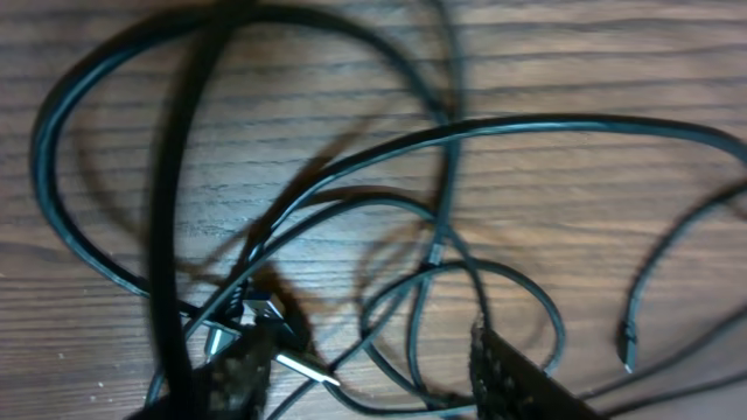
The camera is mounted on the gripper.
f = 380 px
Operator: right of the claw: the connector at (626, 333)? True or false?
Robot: True
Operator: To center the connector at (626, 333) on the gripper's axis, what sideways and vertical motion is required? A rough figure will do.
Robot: Right by 15 centimeters and down by 9 centimeters
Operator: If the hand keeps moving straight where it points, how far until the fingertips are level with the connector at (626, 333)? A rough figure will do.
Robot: ~10 centimeters
